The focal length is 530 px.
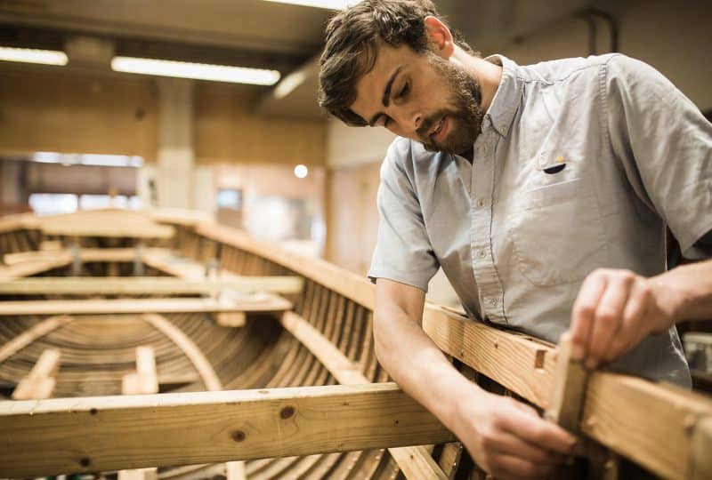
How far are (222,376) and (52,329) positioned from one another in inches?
56.9

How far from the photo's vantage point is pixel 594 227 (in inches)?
41.2

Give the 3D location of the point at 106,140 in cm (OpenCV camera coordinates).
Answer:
(-465, -185, 980)

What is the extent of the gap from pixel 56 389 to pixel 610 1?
15.6ft

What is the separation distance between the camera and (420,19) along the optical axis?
1192 mm

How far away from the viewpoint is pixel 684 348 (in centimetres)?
339

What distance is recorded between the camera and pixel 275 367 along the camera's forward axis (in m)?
3.08

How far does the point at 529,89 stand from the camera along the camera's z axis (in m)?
1.18

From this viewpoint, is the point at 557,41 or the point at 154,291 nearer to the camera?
the point at 154,291

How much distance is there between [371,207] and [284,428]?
805 cm

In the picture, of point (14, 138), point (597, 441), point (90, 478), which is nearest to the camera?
point (597, 441)

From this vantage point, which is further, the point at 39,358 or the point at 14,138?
the point at 14,138

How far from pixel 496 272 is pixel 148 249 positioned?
6.36 meters

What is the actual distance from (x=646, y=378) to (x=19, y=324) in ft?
13.7

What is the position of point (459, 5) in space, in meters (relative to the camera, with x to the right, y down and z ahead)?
(0.95, -2.15, 4.81)

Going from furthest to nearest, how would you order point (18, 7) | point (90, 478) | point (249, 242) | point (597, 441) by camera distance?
point (18, 7)
point (249, 242)
point (90, 478)
point (597, 441)

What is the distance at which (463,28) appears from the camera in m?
5.25

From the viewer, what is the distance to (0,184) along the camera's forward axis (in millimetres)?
13891

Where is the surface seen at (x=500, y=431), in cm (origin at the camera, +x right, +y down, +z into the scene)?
(22, 29, 78)

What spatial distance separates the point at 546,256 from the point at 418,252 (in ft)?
1.06

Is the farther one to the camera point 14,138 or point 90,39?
point 14,138

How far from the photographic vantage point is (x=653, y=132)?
3.17 ft

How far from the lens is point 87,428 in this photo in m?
1.04
